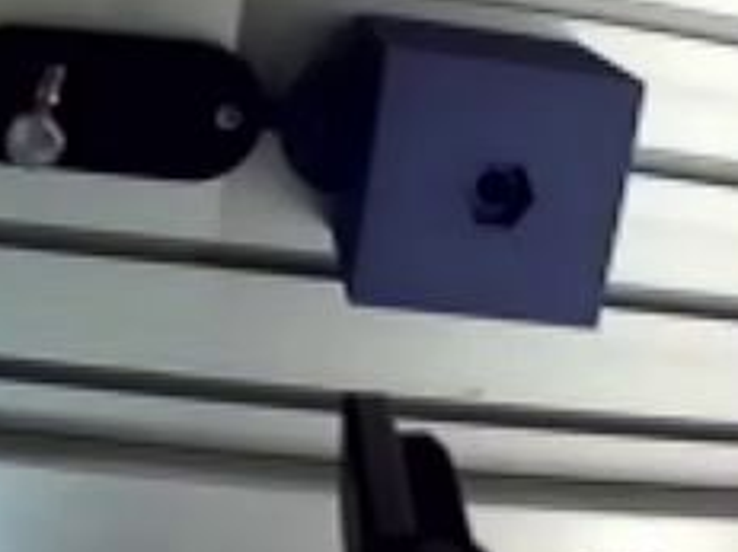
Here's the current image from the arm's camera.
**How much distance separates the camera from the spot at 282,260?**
The depth is 0.42 m.

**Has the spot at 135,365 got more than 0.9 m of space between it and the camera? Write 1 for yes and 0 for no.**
0

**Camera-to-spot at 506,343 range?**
About 0.43 m from the camera.

